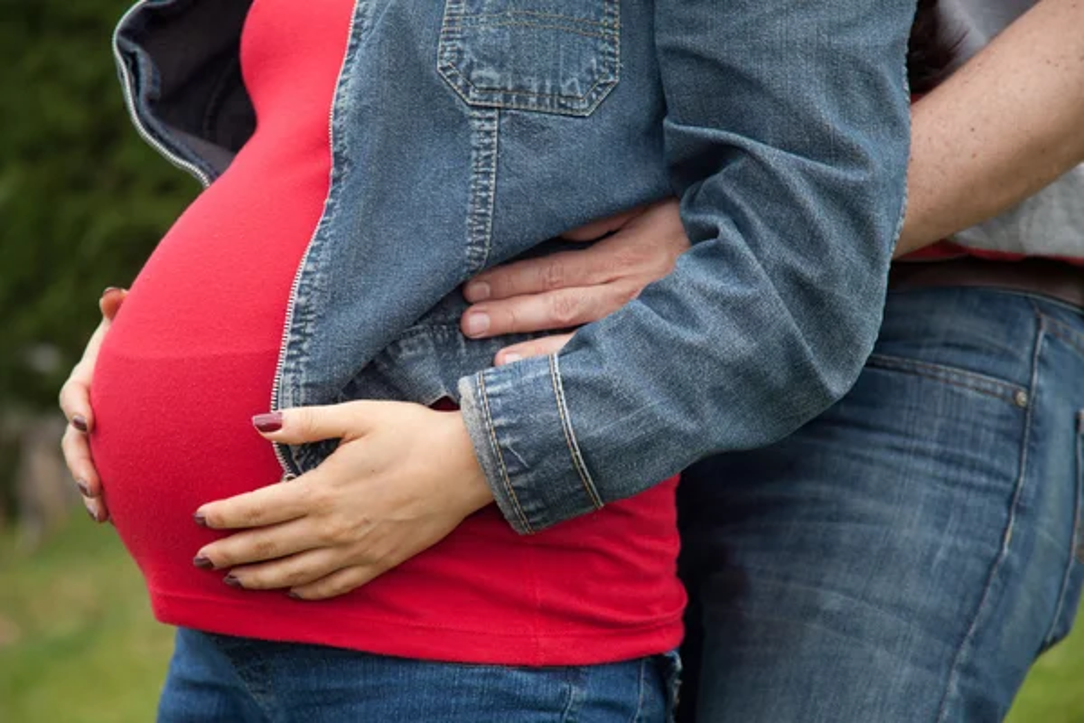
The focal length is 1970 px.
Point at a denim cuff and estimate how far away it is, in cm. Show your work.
Pixel: (528, 443)
Opposite edges: (499, 367), (557, 521)
Apparent size = √((557 - 499)² + (521 - 367)²) = 165 px
Actual size ≈ 9.5 cm
Depth = focal length · actual size / apparent size = 1970 · 9.5 / 165 = 113.4 cm
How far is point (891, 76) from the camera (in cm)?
115.2
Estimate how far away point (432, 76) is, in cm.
118.7
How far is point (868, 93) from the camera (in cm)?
114.1
